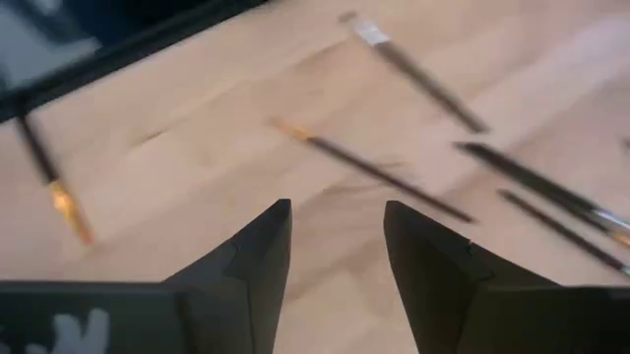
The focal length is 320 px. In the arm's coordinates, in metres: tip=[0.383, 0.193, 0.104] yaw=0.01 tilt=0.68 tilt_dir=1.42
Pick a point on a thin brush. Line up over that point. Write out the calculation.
Thin brush: at (369, 171)
Going straight down, the gripper lands at: (307, 256)
Error right in the image ≈ 0.044 m
Error up in the image ≈ 0.060 m
Image right, in the arm's axes = (cos(yaw), sin(yaw)) = (cos(0.01), sin(0.01)) = (1.000, 0.010)
Image up, in the arm's axes = (-sin(yaw), cos(yaw)) = (-0.010, 1.000)
Move = error right · image right + error up · image up = 0.044 · (1.000, 0.010) + 0.060 · (-0.010, 1.000) = (0.043, 0.060) m
Target = tip + move = (0.383, 0.193) + (0.043, 0.060) = (0.426, 0.253) m
Distance to move = √(0.043² + 0.060²) = 0.074 m
Already lined up (within 0.02 m)? 0.074 ≥ 0.02, so no
